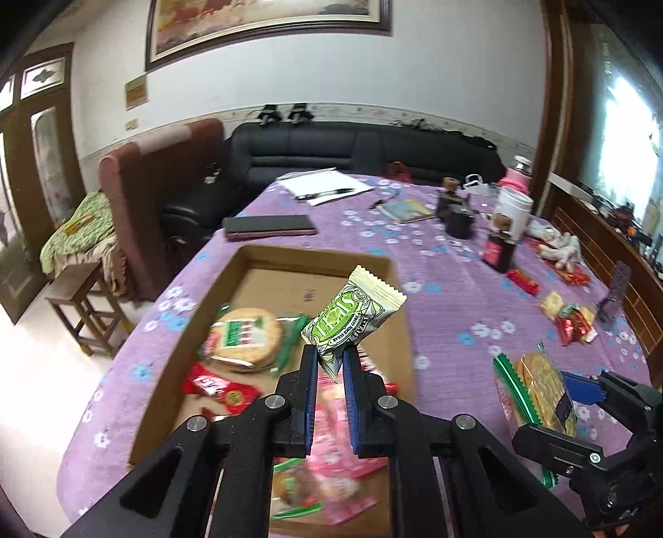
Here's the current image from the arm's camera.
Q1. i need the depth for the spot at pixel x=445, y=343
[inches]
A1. That's 10.4 inches.

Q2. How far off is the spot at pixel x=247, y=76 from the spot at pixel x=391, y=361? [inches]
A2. About 75.7 inches, straight-line.

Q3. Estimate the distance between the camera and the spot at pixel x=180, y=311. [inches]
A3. The depth is 10.7 inches.

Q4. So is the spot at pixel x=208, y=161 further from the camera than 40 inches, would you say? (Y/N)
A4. Y

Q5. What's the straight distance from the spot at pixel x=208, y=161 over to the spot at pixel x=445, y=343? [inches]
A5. Best guess: 66.7 inches.

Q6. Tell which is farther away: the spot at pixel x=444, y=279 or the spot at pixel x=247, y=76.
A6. I think the spot at pixel x=247, y=76.

